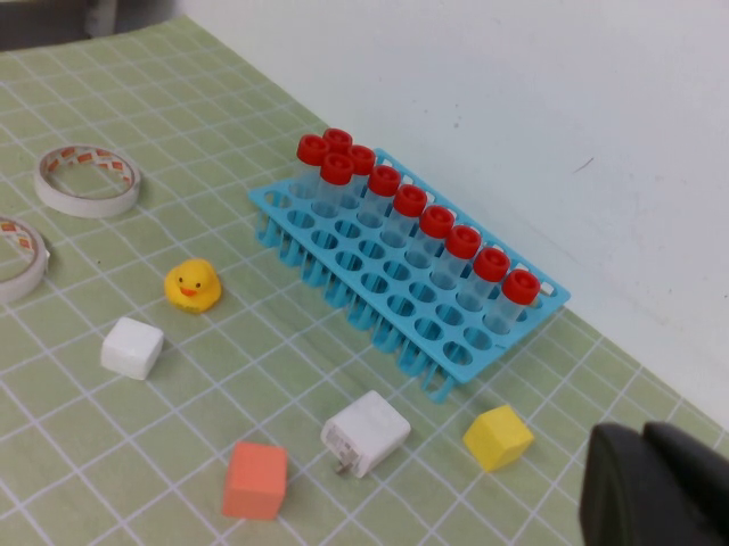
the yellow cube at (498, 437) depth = 21.4 in
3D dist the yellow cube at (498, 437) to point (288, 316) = 8.3 in
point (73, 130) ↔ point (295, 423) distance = 16.6 in
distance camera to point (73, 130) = 29.0 in
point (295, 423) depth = 21.3 in
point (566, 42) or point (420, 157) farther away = Point (420, 157)
